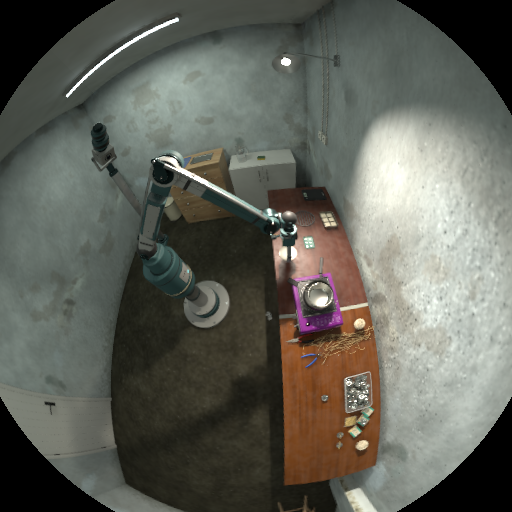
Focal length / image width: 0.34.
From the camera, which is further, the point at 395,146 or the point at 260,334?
the point at 260,334

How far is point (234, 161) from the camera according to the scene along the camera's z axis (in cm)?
201.2

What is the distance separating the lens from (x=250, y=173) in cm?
195.9

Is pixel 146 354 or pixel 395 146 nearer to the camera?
pixel 395 146

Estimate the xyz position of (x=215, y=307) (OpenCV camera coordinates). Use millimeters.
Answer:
(-423, 538, 1753)

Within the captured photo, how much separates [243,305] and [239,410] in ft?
3.758

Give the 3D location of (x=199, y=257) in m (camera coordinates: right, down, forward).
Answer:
(-0.755, 0.020, 2.272)

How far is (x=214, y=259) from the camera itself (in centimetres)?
222.2

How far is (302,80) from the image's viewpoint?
122.6 cm

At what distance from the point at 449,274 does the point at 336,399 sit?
0.857 m

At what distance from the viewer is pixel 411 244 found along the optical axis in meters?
0.564

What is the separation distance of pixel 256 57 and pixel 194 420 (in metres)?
3.890

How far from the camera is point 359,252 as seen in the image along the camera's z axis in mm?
1117

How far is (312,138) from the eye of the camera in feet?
5.589

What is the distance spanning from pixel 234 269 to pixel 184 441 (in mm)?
2211

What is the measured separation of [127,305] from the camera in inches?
79.05

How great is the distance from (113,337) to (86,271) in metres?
1.006

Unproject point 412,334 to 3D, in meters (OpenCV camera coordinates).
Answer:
(0.722, 0.362, 0.525)

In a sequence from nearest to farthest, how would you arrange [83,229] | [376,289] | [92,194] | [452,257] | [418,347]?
[452,257], [418,347], [376,289], [83,229], [92,194]

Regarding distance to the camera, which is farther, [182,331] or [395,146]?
[182,331]

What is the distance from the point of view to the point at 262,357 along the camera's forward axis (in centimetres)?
153.2

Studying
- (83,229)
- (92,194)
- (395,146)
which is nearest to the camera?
(395,146)

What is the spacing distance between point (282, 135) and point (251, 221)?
1800 mm
